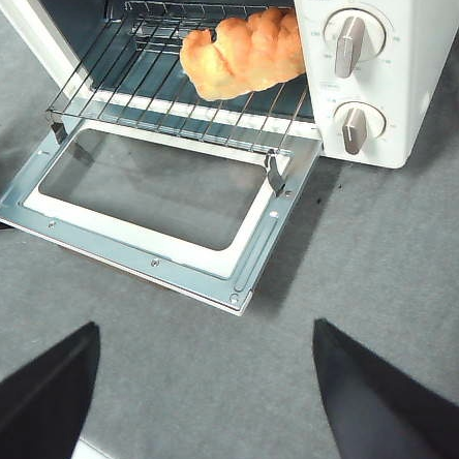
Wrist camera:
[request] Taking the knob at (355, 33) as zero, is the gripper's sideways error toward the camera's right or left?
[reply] left
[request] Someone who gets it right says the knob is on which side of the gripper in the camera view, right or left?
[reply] right
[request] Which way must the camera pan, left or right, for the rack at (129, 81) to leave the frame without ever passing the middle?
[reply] right
